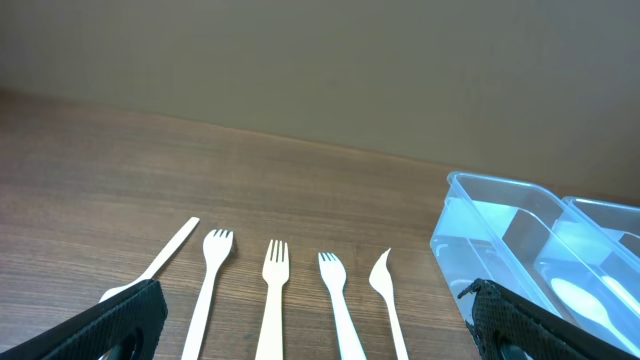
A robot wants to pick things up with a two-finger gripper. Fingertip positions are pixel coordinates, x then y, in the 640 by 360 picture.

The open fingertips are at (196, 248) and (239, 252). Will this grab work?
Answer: Yes

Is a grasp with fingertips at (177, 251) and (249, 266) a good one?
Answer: Yes

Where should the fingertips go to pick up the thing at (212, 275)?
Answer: [[191, 252], [240, 259]]

